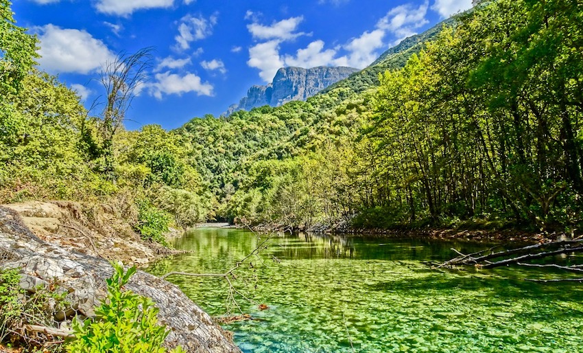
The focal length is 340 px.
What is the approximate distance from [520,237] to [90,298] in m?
19.4

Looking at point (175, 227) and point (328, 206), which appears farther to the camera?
point (328, 206)

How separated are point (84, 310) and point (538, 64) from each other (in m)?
16.1

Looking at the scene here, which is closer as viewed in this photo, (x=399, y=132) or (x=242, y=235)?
(x=399, y=132)

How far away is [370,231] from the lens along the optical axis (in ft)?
119

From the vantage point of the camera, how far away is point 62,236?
1062cm

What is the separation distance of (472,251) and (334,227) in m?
29.6

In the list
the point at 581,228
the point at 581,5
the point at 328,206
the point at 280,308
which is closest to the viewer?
the point at 280,308

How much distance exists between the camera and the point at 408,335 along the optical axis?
19.6 feet

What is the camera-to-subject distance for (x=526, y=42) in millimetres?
13812

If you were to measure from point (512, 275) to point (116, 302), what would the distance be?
38.5 feet

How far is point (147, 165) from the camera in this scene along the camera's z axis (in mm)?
43500

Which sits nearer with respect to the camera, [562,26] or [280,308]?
[280,308]

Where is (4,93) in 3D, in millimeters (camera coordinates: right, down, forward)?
(-15034, -4329, 17672)

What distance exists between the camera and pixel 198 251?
21.4 meters

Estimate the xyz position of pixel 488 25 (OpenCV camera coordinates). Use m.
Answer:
(11.14, -8.57, 19.12)

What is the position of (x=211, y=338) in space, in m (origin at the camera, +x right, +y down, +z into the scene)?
(-1.16, 2.35, 4.89)

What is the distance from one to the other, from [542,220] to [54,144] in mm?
27441

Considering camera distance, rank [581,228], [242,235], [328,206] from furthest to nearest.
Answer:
[328,206]
[242,235]
[581,228]

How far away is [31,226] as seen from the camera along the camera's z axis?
1000cm

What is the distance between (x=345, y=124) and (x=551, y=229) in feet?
207

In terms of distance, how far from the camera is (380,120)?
31.2 m

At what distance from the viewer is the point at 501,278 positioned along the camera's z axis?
10.2 m
